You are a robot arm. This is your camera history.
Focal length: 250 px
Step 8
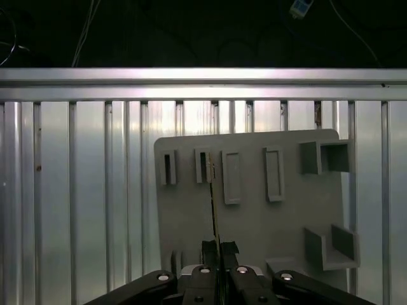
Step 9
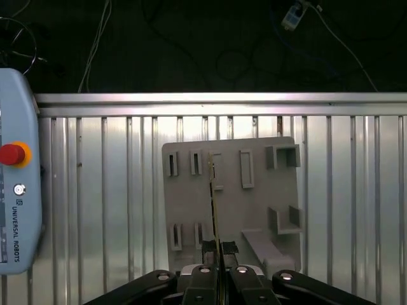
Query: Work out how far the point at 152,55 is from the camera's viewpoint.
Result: It's 122.1 cm away.
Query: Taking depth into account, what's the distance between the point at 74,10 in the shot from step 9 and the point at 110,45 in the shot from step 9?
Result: roughly 24.9 cm
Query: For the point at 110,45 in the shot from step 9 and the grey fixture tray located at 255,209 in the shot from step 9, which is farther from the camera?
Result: The point at 110,45 in the shot from step 9 is further away.
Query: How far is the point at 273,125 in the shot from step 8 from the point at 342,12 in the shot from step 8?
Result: That's roughly 118.9 cm.
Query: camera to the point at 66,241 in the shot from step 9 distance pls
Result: It's roughly 39.5 cm from the lens.
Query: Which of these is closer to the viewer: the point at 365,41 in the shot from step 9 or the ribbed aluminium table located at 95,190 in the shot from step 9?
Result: Going with the ribbed aluminium table located at 95,190 in the shot from step 9.
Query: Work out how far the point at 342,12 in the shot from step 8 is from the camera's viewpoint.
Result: 113.3 cm from the camera.
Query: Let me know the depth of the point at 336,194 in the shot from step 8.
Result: Maybe 28.1 cm.
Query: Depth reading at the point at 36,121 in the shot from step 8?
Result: Roughly 28.4 cm.
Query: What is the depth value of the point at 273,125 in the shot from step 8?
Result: The camera is 28.6 cm from the point at 273,125 in the shot from step 8.
